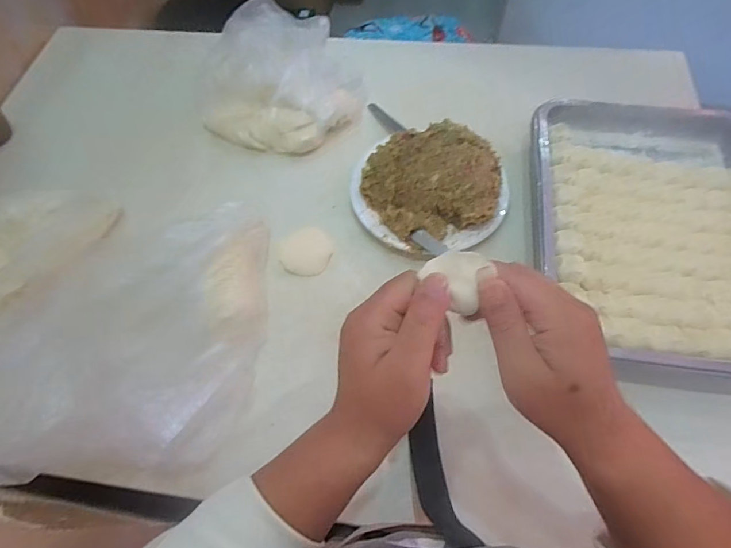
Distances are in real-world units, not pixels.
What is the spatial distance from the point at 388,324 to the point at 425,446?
276 millimetres

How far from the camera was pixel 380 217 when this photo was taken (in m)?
0.60

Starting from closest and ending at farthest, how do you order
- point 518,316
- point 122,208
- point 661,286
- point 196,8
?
point 518,316 < point 661,286 < point 122,208 < point 196,8

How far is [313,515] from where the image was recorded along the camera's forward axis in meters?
0.25

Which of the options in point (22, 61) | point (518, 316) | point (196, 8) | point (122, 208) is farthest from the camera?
point (196, 8)

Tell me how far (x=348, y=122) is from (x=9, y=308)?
0.55 meters

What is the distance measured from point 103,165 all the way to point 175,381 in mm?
396

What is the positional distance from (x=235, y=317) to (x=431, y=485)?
11.55 inches

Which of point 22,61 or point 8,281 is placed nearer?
point 8,281

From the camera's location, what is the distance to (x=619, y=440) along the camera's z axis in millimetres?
233

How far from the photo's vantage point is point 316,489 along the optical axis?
25.3 cm

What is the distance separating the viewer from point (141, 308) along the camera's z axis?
51.4 cm

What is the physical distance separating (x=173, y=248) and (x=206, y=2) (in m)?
1.10

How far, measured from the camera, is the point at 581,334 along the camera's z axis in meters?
0.23

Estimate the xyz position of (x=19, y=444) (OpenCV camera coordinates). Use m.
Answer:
(-0.287, 0.141, 0.350)

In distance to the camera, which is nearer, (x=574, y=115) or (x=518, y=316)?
(x=518, y=316)

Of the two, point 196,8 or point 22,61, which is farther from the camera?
point 196,8

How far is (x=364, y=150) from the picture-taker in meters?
0.69

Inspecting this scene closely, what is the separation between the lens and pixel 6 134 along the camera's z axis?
27.79 inches

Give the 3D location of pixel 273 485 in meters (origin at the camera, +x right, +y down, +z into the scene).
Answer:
(-0.056, 0.128, 0.263)

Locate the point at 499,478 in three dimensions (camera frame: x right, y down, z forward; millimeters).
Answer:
(138, 213, 458)

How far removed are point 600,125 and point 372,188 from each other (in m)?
0.34

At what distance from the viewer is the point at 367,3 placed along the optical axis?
6.643 feet
